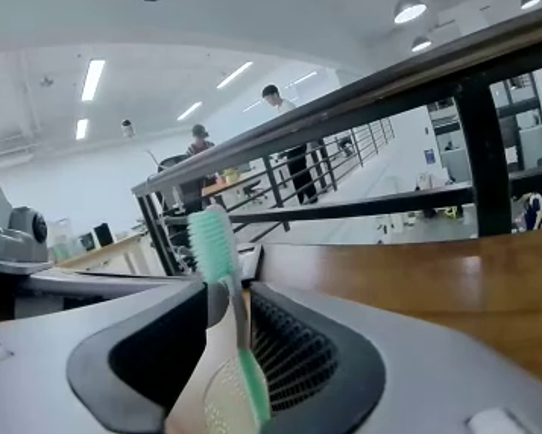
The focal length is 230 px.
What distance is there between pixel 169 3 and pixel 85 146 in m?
4.598

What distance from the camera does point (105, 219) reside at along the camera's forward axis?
445.7 cm

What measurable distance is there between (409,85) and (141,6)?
6.391ft

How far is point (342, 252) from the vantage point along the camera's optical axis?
0.414m

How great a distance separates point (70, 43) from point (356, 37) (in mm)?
5101

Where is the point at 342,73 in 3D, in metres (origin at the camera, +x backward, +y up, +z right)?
(-4.076, 2.824, 1.565)

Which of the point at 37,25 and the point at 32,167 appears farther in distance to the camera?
the point at 32,167

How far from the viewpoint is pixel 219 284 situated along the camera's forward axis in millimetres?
108

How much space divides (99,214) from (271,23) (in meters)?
5.100

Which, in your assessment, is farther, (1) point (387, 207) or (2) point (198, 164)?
(2) point (198, 164)

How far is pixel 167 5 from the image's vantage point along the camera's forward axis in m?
1.216

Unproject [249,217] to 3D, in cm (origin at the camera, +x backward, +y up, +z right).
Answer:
(-67.2, -0.3, -6.1)

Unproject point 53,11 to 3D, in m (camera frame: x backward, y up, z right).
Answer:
(-0.663, 1.245, -1.344)

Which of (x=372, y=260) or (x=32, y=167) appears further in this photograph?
(x=32, y=167)

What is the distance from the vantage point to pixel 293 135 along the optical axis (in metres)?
0.459

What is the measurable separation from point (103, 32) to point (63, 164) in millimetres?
4545

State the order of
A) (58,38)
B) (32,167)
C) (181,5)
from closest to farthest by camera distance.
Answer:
(58,38) → (181,5) → (32,167)

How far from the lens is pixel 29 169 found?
129.44 inches

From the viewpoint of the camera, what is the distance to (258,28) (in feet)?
6.415

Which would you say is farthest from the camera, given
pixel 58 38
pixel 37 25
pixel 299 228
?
pixel 299 228

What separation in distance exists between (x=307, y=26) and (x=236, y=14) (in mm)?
1426

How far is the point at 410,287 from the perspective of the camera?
27.1 centimetres

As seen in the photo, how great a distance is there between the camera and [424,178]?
5.347 metres
